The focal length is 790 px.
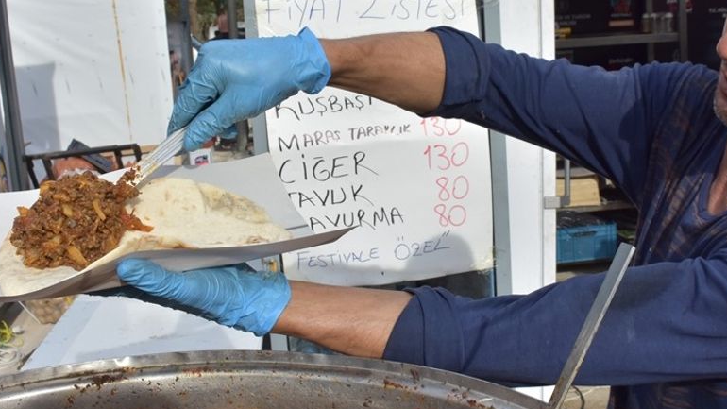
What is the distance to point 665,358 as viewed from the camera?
1.46 meters

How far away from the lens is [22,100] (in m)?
10.6

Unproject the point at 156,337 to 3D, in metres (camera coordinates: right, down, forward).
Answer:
(-0.79, 0.51, 3.08)

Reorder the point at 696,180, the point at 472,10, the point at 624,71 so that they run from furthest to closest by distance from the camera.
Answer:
the point at 472,10 > the point at 624,71 > the point at 696,180

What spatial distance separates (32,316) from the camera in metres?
5.98

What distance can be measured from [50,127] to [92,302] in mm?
7952

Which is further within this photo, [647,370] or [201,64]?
[201,64]

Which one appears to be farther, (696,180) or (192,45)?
(192,45)

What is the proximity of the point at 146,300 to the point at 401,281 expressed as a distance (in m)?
2.11

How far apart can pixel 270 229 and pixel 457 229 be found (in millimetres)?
1685

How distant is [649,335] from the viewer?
1.45 metres

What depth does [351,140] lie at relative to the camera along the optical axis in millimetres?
3476

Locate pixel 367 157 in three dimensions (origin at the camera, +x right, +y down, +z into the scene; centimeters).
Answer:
(2, -21, 350)

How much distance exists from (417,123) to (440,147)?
0.15 meters

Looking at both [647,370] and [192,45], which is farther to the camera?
[192,45]

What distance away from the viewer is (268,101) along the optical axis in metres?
2.13

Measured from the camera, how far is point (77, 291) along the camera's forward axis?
166cm

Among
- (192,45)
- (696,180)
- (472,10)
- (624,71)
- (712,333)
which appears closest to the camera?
(712,333)

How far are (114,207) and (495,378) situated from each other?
102 centimetres

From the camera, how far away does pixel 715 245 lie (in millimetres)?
1605

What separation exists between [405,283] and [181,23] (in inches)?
404

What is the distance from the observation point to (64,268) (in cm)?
183

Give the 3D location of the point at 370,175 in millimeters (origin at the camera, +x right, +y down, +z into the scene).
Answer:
(32, -130, 3504)
